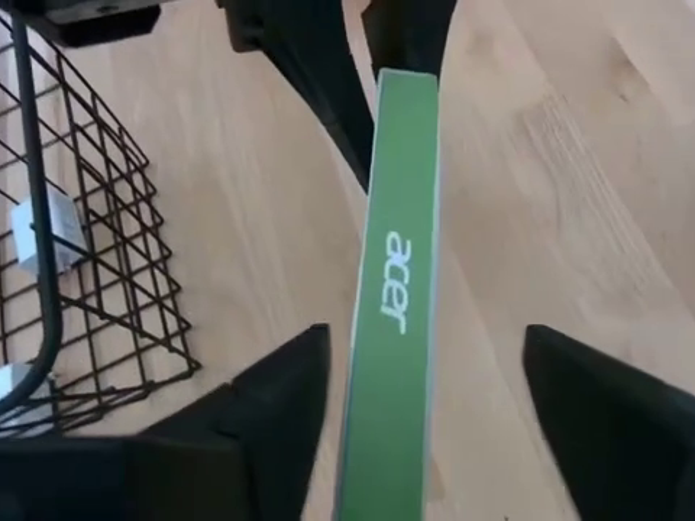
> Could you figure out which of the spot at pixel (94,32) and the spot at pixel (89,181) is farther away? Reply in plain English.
The spot at pixel (89,181) is deeper.
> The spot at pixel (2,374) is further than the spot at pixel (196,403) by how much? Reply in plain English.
Around 19.4 cm, I think.
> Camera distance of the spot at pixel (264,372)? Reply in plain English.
The spot at pixel (264,372) sits about 7.9 cm away.
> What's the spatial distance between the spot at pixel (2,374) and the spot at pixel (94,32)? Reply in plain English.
Roughly 20.6 cm.
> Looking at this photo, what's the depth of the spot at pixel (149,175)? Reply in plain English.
About 33.0 cm.
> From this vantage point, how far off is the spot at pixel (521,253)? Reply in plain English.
Maybe 24.5 cm.
